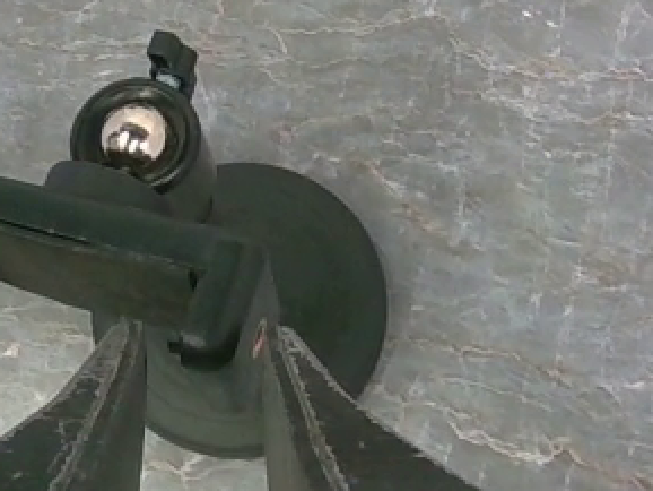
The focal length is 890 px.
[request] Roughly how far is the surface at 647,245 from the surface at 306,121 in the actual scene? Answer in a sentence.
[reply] The distance is about 13.8 cm.
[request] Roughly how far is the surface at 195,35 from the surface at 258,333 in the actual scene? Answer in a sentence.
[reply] The distance is about 24.1 cm.
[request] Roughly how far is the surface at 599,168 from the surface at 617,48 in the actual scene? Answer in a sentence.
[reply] The distance is about 5.2 cm.
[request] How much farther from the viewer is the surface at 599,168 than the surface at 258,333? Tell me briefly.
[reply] 19.1 cm.
